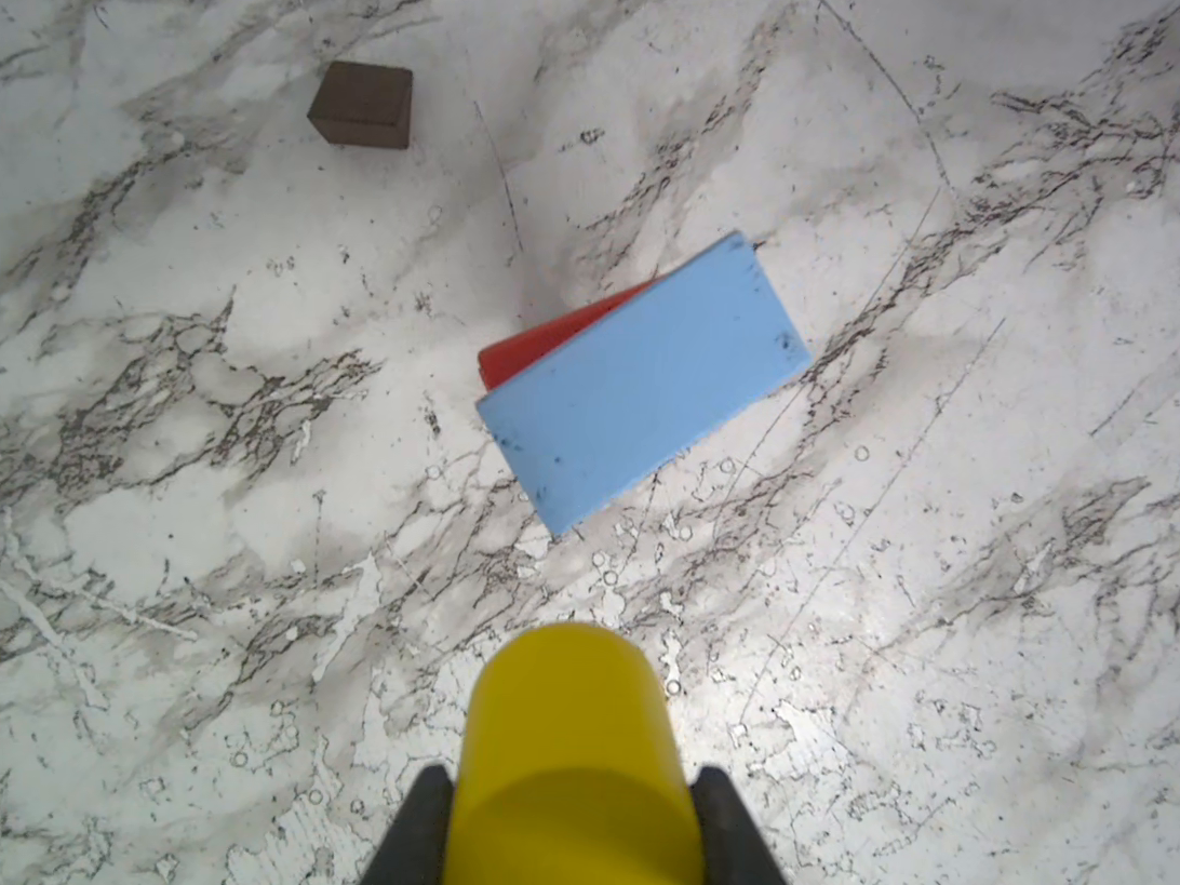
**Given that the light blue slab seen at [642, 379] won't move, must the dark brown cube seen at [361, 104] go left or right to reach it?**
right

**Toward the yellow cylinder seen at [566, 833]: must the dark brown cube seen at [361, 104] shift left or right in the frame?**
right

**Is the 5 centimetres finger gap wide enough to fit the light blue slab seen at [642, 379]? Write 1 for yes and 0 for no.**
1

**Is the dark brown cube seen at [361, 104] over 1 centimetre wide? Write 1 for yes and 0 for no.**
1

